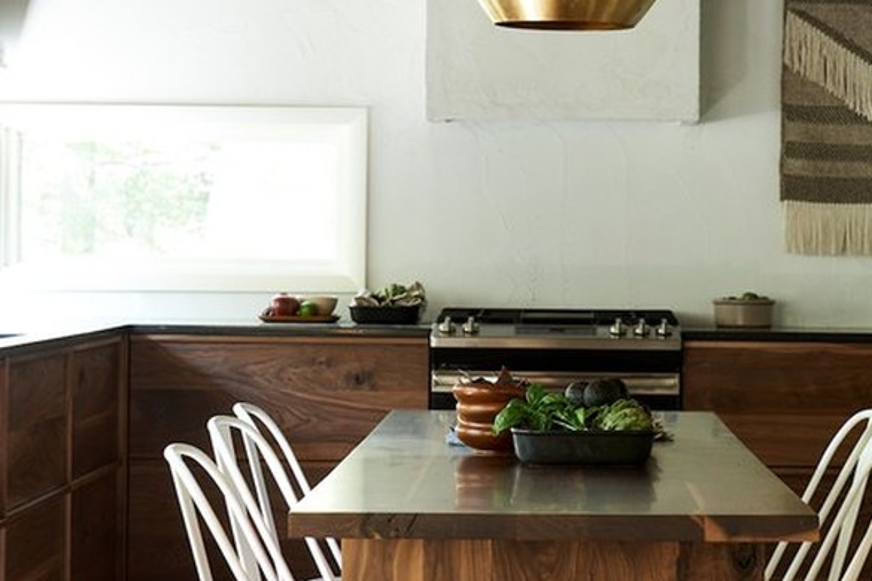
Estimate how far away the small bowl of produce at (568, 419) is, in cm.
365.0
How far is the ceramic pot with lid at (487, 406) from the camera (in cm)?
380.9
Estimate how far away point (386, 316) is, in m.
6.266
